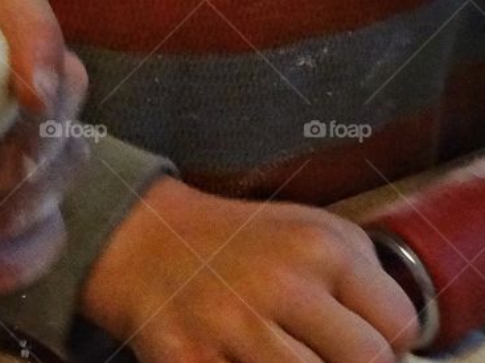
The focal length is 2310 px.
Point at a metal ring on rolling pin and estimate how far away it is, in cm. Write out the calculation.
Location: (419, 283)
Edge pixels: (383, 230), (436, 334)
Size in the image = √((436 − 383)² + (334 − 230)²) = 117 px
Real size ≈ 4.4 cm
Depth = focal length × real size ÷ size in the image = 2310 × 4.4 ÷ 117 = 86.9 cm
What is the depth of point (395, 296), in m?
0.861
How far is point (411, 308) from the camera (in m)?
0.863
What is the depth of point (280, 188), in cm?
98.7
